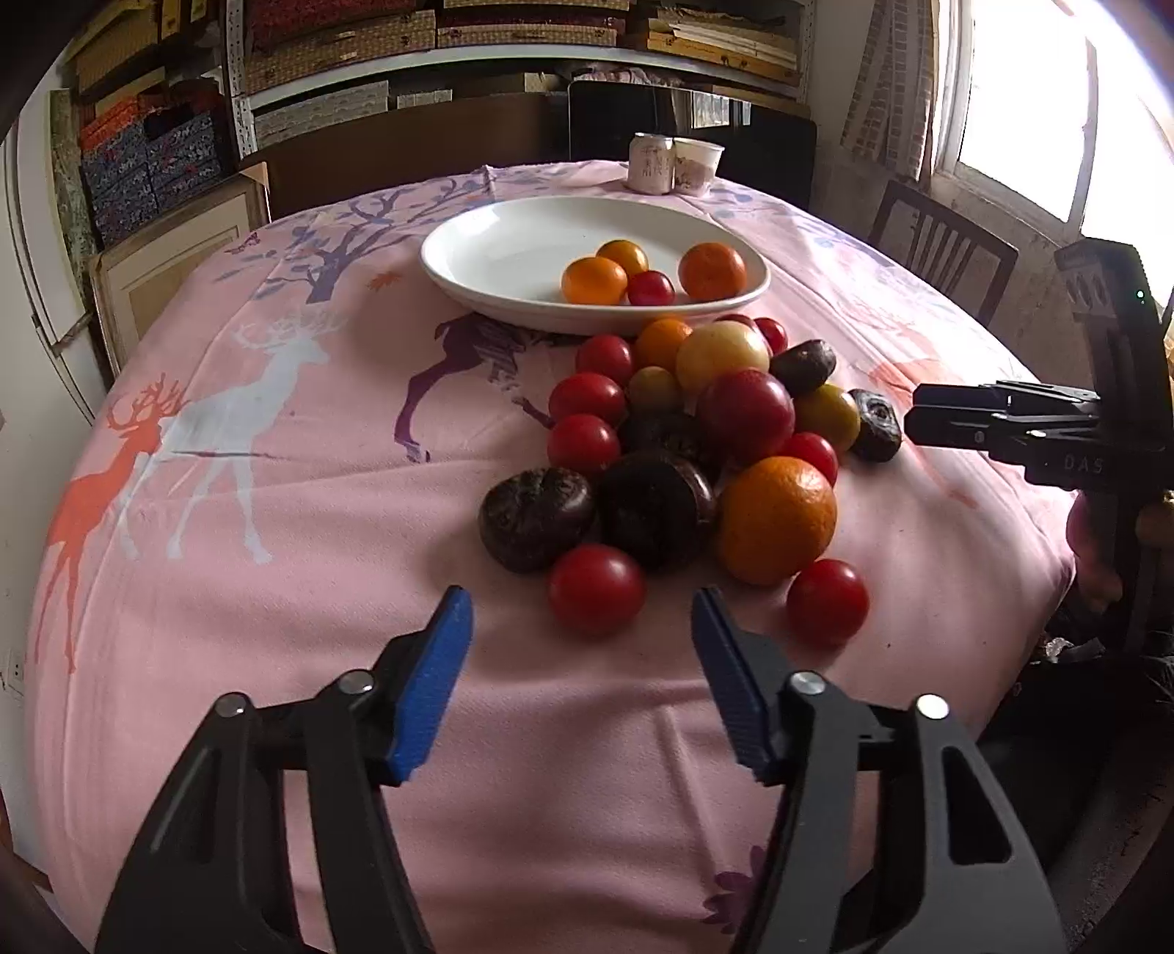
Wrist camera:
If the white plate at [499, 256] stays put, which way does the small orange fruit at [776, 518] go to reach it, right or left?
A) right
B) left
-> B
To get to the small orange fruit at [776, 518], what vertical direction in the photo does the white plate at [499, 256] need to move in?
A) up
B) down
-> B
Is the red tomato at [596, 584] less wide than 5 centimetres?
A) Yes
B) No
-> A
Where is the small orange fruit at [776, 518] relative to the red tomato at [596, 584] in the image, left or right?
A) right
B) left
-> A
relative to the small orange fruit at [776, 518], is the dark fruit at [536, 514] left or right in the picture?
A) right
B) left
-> B
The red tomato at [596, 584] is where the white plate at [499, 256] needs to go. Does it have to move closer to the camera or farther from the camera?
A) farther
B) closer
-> B
